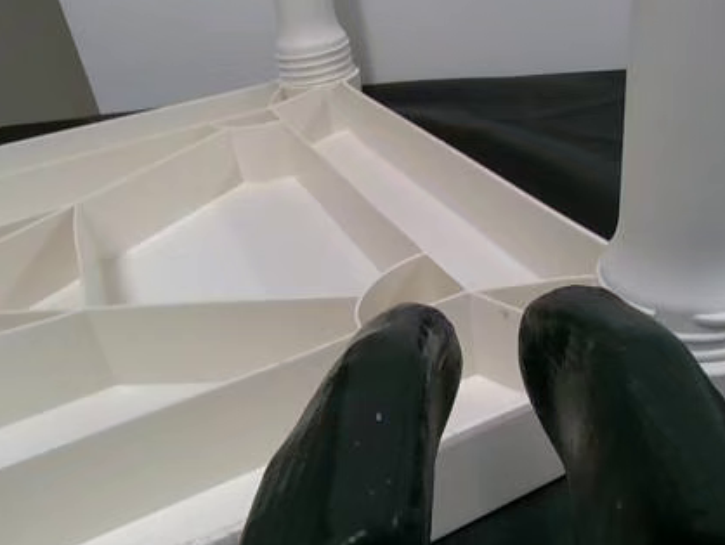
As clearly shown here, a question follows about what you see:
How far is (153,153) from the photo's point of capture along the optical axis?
1.194 ft

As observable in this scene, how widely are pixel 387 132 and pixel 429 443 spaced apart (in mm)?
315

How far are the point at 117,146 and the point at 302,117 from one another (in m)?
0.106

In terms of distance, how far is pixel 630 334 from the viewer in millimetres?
76

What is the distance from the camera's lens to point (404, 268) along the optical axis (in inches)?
10.13

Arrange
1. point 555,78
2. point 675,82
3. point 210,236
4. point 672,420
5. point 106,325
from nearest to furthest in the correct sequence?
point 672,420, point 675,82, point 106,325, point 210,236, point 555,78

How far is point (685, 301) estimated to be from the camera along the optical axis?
0.562 feet

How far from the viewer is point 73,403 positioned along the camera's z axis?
0.254m

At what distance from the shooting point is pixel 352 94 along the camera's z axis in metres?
0.410

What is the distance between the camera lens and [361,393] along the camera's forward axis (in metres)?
0.071

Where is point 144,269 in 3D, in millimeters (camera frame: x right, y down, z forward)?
(-96, -1, 325)

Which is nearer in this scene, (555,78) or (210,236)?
(210,236)

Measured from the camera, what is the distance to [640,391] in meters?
0.066

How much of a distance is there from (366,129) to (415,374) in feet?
1.105

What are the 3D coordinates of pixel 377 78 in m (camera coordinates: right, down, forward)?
(0.011, -0.143, 0.517)

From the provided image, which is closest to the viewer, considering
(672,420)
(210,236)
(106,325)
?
(672,420)

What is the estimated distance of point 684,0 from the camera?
0.145 metres

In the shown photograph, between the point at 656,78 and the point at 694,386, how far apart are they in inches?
4.30

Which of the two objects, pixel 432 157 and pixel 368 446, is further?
pixel 432 157

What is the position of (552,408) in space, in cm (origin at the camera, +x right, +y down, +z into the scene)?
(2.3, 1.6, 8.3)

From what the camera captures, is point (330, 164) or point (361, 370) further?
point (330, 164)

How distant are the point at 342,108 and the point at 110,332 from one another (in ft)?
0.730
